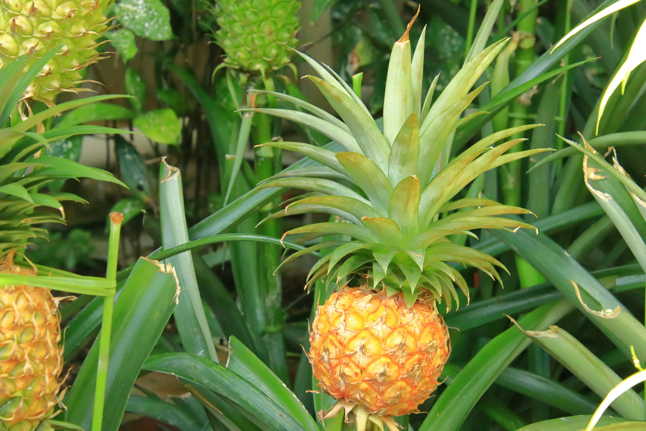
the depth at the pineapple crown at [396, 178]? 43 centimetres.
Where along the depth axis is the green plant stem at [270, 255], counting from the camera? Around 67 centimetres.
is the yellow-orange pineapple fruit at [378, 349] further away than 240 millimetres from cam Yes.
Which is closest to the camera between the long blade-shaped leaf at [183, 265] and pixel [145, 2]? It looks like the long blade-shaped leaf at [183, 265] is nearer.
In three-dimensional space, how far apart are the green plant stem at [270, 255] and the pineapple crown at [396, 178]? It's about 27 centimetres.
